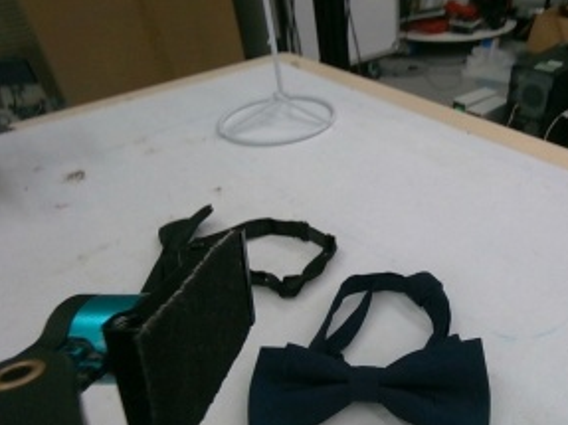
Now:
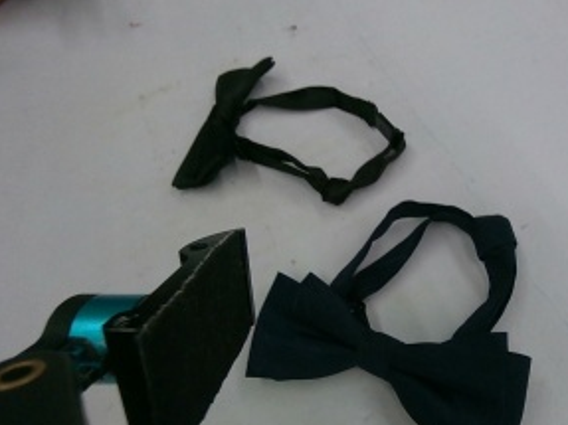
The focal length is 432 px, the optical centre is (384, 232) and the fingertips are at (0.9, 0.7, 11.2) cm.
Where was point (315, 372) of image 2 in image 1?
[314, 417]
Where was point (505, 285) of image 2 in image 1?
[444, 310]
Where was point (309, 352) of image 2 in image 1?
[305, 400]
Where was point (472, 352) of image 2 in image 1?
[439, 349]
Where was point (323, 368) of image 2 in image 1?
[321, 410]
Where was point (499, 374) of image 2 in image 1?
[463, 358]
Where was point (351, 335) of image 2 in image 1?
[339, 373]
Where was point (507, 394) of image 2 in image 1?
[474, 371]
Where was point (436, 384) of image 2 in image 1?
[420, 386]
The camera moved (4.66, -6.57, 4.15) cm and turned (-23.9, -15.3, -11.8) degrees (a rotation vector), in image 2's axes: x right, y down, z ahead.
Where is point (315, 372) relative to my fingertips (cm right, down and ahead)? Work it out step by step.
In image 1: (314, 417)
Lens distortion: small
Corrected for the turn = (314, 417) rotated by (23.9, 15.3, 11.8) degrees = (417, 221)
Disparity in y = 221 - 372 = -151 px
Pixels from centre = 221 - 232 = -11 px
Depth = (focal length * move down - pixels from centre * move ahead) / disparity = (432 * (-6.57) - (-11) * 4.15) / (-151) = (-2838.24 - (-45.65)) / (-151) = -2792.59 / (-151) = 18.5 cm
Right of the camera = (x - centre x) * depth / focal length = (315 - 384) * 18.5 / 432 = -3.0 cm
Down from the camera = (y - centre y) * depth / focal length = (372 - 232) * 18.5 / 432 = 6.0 cm
Offset = (right, down, depth) - fingertips = (-3.0, 6.0, 18.5) - (0.9, 0.7, 11.2) = (-3.9, 5.3, 7.3) cm
Is that point where the fingertips would close? no
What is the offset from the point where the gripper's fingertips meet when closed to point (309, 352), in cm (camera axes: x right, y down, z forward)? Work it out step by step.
In image 1: (305, 400)
Lens distortion: small
Corrected for the turn = (305, 400) rotated by (23.9, 15.3, 11.8) degrees = (411, 205)
Disparity in y = 205 - 352 = -147 px
Pixels from centre = 205 - 232 = -27 px
Depth = (focal length * move down - pixels from centre * move ahead) / disparity = (432 * (-6.57) - (-27) * 4.15) / (-147) = (-2838.24 - (-112.05)) / (-147) = -2726.19 / (-147) = 18.5 cm
Right of the camera = (x - centre x) * depth / focal length = (309 - 384) * 18.5 / 432 = -3.2 cm
Down from the camera = (y - centre y) * depth / focal length = (352 - 232) * 18.5 / 432 = 5.1 cm
Offset = (right, down, depth) - fingertips = (-3.2, 5.1, 18.5) - (0.9, 0.7, 11.2) = (-4.1, 4.4, 7.3) cm
Is that point where the fingertips would close? no
